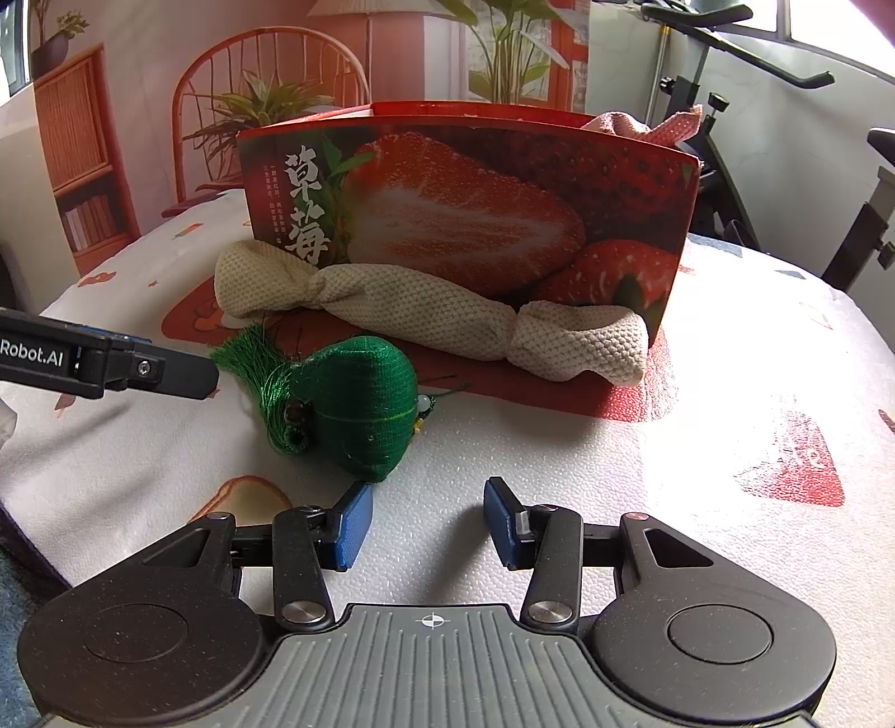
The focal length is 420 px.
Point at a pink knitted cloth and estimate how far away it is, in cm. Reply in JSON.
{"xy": [682, 125], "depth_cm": 19.9}
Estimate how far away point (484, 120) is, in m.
0.193
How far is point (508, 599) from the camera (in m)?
0.139
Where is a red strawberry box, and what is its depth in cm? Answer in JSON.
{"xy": [520, 205], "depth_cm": 21.8}
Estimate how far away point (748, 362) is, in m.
0.240
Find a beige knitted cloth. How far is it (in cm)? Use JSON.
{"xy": [557, 342], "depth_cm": 19.7}
